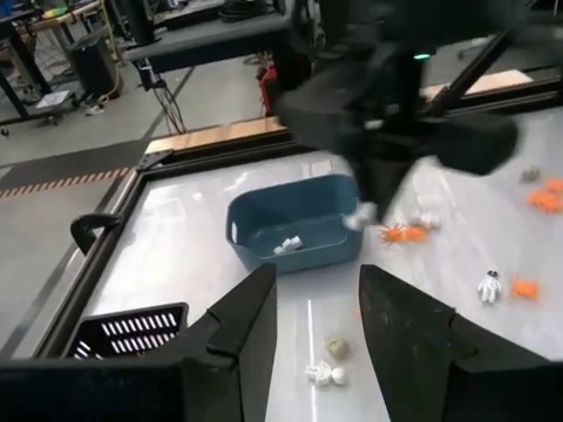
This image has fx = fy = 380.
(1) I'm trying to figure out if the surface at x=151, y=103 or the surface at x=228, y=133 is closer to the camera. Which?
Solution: the surface at x=228, y=133
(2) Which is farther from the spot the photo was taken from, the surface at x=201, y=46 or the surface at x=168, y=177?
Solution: the surface at x=201, y=46
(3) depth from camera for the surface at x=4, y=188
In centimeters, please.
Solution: 287.3 cm
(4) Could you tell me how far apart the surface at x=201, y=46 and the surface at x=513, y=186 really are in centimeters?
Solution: 71.9 cm
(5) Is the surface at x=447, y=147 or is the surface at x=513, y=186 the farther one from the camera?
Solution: the surface at x=513, y=186
